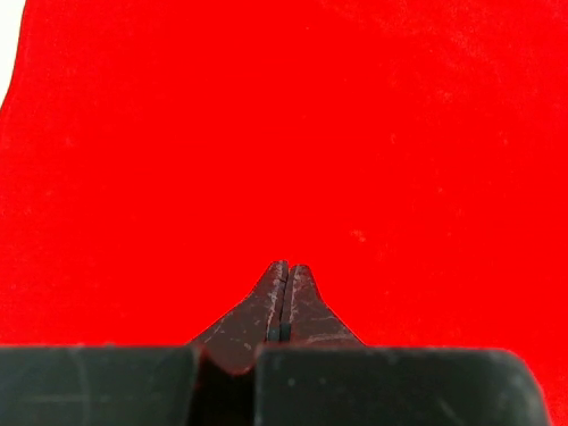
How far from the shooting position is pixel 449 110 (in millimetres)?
244

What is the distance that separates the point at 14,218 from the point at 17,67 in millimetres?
82

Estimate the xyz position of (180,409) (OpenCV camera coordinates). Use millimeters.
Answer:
(-9, 17, 38)

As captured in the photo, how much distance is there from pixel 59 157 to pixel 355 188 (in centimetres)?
16.4

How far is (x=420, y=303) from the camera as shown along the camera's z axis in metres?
0.26

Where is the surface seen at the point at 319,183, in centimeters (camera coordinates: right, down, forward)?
(2.0, -1.6, 24.9)

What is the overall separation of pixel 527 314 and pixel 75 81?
291 millimetres

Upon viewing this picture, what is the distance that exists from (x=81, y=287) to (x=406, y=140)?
204mm

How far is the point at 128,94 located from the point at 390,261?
0.17 metres

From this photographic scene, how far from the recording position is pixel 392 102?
24.4 cm

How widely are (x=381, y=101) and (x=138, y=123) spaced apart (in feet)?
0.44

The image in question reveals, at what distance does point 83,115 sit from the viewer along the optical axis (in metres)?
0.25

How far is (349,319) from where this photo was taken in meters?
0.26

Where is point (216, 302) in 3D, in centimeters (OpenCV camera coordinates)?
(-3.9, 5.2, 26.1)

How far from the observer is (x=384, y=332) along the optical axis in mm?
262

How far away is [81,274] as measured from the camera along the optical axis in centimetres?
26.1

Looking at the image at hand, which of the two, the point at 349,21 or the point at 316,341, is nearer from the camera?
the point at 316,341

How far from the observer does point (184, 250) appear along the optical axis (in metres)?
0.26

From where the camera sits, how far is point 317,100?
0.24 metres

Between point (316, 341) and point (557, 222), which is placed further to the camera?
point (557, 222)
